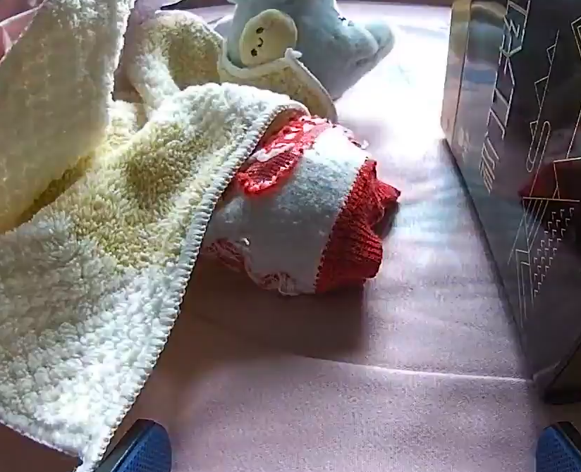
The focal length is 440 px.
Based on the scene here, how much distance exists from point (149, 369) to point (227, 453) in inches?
1.23

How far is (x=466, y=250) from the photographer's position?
0.505 feet

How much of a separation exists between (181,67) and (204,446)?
173mm

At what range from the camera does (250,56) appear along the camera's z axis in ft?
0.578

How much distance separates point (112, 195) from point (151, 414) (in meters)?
0.068

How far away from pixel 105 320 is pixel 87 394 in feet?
0.071

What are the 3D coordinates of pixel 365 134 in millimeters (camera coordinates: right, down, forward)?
(37, -53, 219)

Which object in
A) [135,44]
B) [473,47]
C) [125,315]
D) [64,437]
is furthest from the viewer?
[135,44]

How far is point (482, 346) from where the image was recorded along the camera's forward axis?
0.406ft

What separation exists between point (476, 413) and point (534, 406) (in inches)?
0.73

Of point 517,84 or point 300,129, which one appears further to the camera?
point 300,129

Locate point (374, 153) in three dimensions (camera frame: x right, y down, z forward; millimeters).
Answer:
(40, -40, 205)

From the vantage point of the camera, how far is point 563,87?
0.270ft

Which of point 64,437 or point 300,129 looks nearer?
point 64,437

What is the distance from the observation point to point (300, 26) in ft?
0.610

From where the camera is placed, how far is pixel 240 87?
15.2 cm

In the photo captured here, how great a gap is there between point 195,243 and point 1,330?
6.4 cm

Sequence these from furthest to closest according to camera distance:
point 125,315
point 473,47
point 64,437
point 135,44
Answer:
point 135,44, point 473,47, point 125,315, point 64,437

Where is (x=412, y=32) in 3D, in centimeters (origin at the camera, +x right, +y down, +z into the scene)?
(9.8, -18.2, 34.2)

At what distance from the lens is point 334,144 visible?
139mm

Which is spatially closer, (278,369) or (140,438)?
(140,438)

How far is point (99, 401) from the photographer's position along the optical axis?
0.327ft

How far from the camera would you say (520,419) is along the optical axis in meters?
0.104
